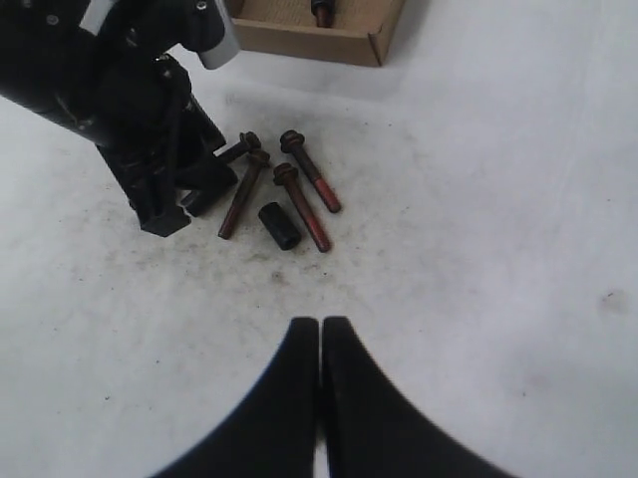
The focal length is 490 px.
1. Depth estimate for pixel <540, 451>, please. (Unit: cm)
27.4 centimeters
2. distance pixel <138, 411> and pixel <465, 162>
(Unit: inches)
11.6 inches
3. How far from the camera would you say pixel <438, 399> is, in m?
0.298 meters
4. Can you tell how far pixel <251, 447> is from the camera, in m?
0.066 meters
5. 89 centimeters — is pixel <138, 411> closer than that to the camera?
Yes
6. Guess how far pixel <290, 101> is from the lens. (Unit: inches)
15.7 inches
